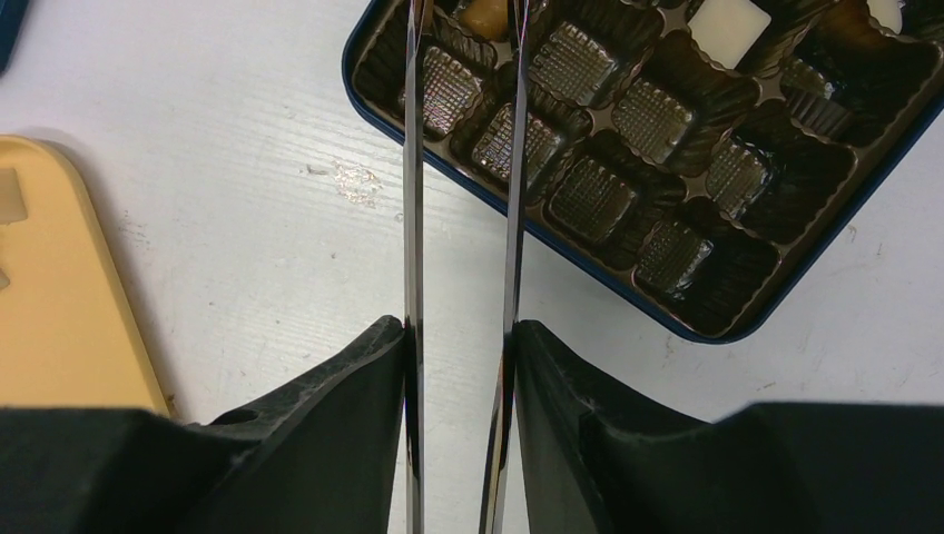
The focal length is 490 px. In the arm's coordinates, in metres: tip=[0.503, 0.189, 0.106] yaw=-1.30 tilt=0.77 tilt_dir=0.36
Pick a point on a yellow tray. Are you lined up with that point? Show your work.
Yellow tray: pixel (74, 356)
Spot straight below the gripper: (475, 283)
Error right in the image ≈ -0.216 m
Error up in the image ≈ -0.043 m
Image right, in the arm's axes = (cos(yaw), sin(yaw)) = (cos(-1.30), sin(-1.30)) = (0.267, -0.964)
Image up, in the arm's axes = (-sin(yaw), cos(yaw)) = (0.964, 0.267)
Move = error right × image right + error up × image up = -0.216 × (0.267, -0.964) + (-0.043) × (0.964, 0.267) = (-0.099, 0.197) m
Target = tip + move = (0.503, 0.189) + (-0.099, 0.197) = (0.404, 0.386) m
Length of the move = √((-0.099)² + 0.197²) = 0.220 m
Lined up (within 0.02 m)? 0.220 ≥ 0.02, so no
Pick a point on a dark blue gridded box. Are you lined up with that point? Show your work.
Dark blue gridded box: pixel (706, 166)
Spot straight below the gripper: (475, 283)
Error right in the image ≈ 0.089 m
Error up in the image ≈ 0.052 m
Image right, in the arm's axes = (cos(yaw), sin(yaw)) = (cos(-1.30), sin(-1.30)) = (0.267, -0.964)
Image up, in the arm's axes = (-sin(yaw), cos(yaw)) = (0.964, 0.267)
Move = error right × image right + error up × image up = 0.089 × (0.267, -0.964) + 0.052 × (0.964, 0.267) = (0.074, -0.072) m
Target = tip + move = (0.503, 0.189) + (0.074, -0.072) = (0.577, 0.117) m
Length of the move = √(0.074² + (-0.072)²) = 0.103 m
Lined up (within 0.02 m)? 0.103 ≥ 0.02, so no
